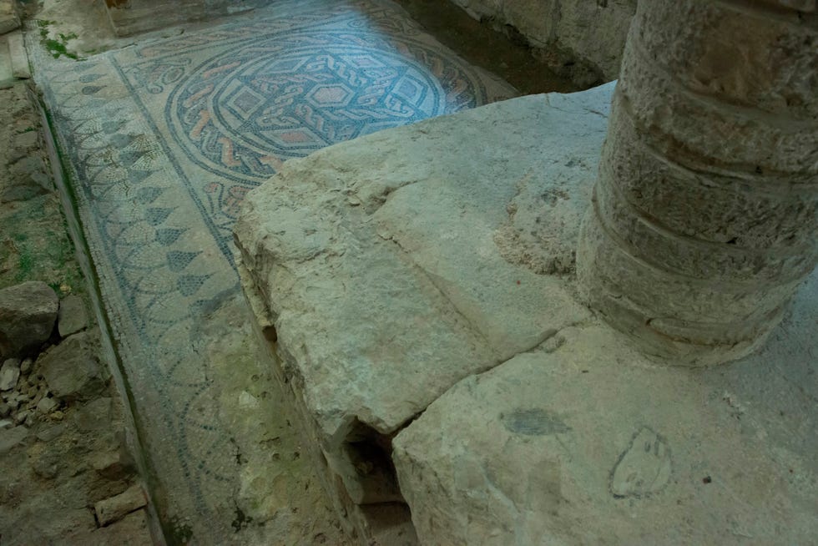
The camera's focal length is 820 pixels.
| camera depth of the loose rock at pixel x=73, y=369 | 2.43 metres |
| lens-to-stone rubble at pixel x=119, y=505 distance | 2.15 metres |
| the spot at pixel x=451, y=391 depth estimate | 1.81 metres |
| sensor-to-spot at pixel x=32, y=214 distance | 2.95 metres |
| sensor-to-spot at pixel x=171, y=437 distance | 2.47 metres |
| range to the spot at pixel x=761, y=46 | 1.41 metres |
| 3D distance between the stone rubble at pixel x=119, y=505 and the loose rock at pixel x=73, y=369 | 0.49 metres |
